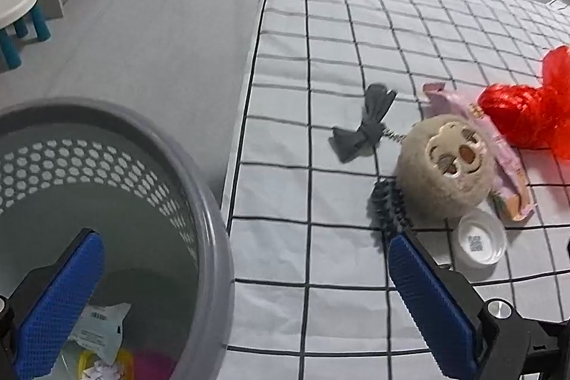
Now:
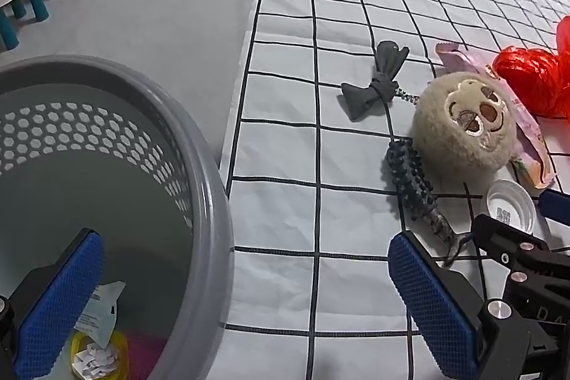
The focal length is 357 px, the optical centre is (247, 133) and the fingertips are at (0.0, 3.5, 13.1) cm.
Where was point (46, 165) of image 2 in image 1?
[56, 195]
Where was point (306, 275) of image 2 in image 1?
[297, 303]
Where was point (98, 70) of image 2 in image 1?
[107, 113]
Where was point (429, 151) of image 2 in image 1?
[411, 190]
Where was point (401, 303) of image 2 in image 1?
[383, 324]
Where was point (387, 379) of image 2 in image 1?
out of view
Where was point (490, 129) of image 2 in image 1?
[467, 171]
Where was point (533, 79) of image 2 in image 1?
[515, 115]
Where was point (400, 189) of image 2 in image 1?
[383, 225]
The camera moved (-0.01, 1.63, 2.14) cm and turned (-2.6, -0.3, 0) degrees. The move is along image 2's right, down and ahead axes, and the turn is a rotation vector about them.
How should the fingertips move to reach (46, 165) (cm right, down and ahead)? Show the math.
Same point in image 1: (56, 195)
Lens distortion: large, but it mostly cancels out here
Corrected for the turn = (56, 195) rotated by (2.6, 0.3, 0) degrees = (60, 178)
Shift in x = 60 - 46 = 14 px
Pixels from centre = 60 - 247 = -187 px
Depth = (focal length * move right - pixels from centre * move ahead) / shift = (357 * (-0.01) - (-187) * 2.14) / 14 = (-3.57 - (-400.18)) / 14 = 396.61 / 14 = 28.3 cm
Right of the camera ≈ -18.0 cm
Down from the camera ≈ 2.9 cm
From the fingertips = (right, down, depth) - fingertips = (-18.0, 2.9, 28.3) - (0.0, 3.5, 13.1) = (-18.0, -0.6, 15.2) cm
Between the fingers? no
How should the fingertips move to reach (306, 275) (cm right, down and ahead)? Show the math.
Same point in image 1: (297, 303)
Lens distortion: too large to triangulate
Depth by eye ≈ 15.4 cm
Right of the camera ≈ 2.7 cm
Down from the camera ≈ 6.6 cm
From the fingertips = (right, down, depth) - fingertips = (2.7, 6.6, 15.4) - (0.0, 3.5, 13.1) = (2.7, 3.1, 2.3) cm
Between the fingers? no
